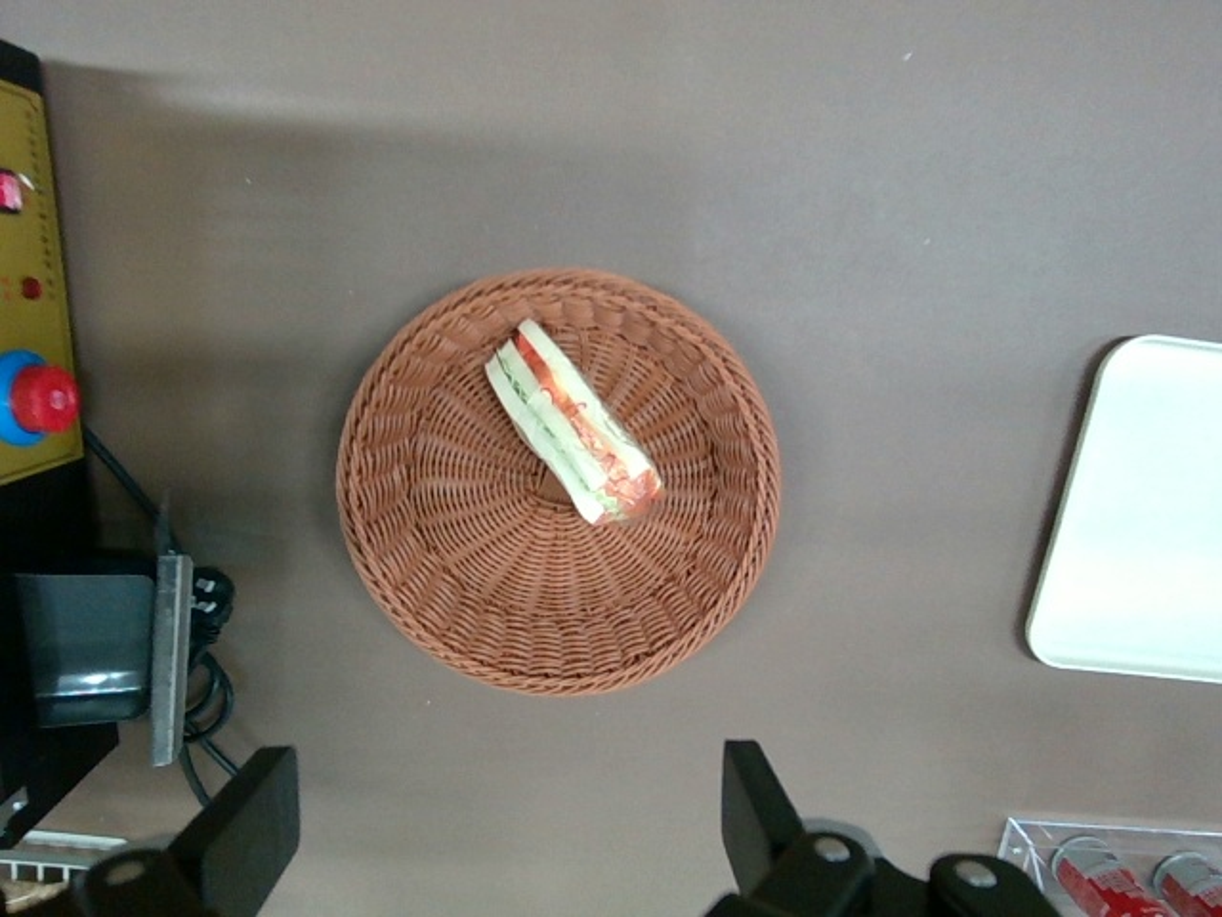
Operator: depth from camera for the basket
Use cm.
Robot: 54.5 centimeters
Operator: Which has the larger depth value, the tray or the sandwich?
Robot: the tray
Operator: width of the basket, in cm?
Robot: 29.5 centimeters
